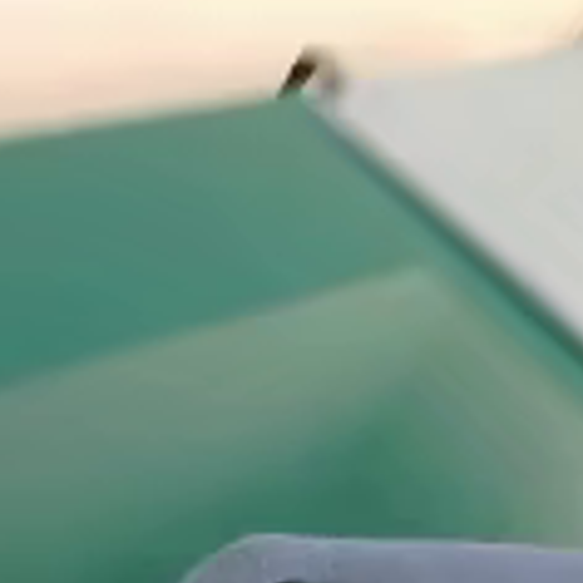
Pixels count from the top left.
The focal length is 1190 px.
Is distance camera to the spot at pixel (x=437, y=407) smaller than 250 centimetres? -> Yes
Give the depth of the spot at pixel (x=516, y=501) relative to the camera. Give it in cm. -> Its depth is about 102.2 centimetres.
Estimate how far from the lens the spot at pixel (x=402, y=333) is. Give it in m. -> I'd say 1.152 metres.
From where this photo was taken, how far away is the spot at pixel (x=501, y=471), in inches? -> Depth: 41.1 inches.
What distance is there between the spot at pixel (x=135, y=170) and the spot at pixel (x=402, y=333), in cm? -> It's about 31.7 centimetres.
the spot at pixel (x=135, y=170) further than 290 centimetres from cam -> No
